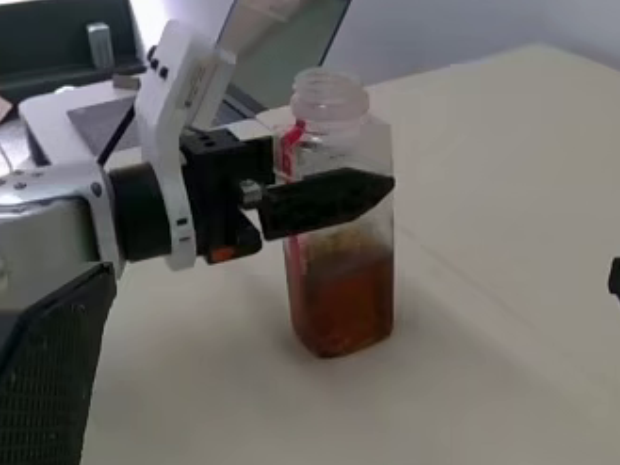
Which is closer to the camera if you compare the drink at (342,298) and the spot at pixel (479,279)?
drink at (342,298)
